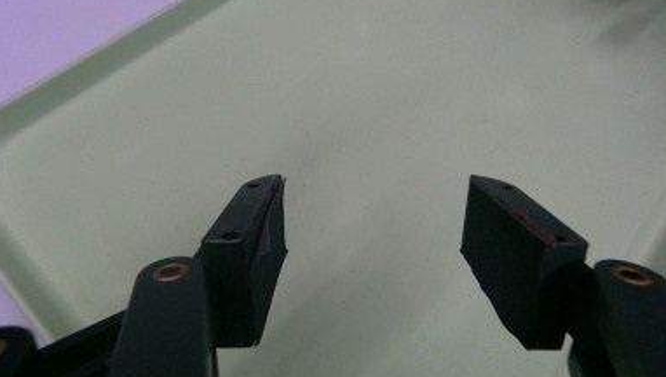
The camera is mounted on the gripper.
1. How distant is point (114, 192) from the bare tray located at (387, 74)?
Roughly 180 millimetres
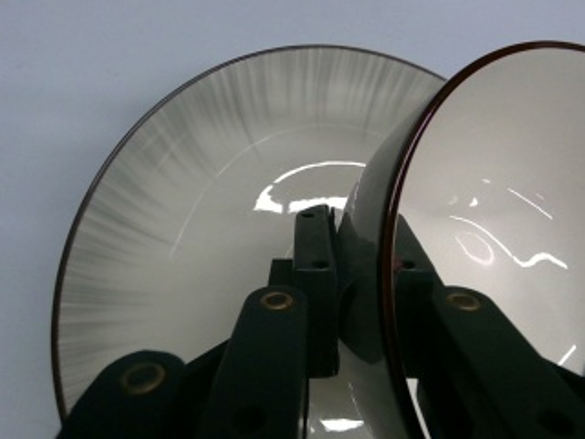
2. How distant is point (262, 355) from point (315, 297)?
Roughly 23 millimetres
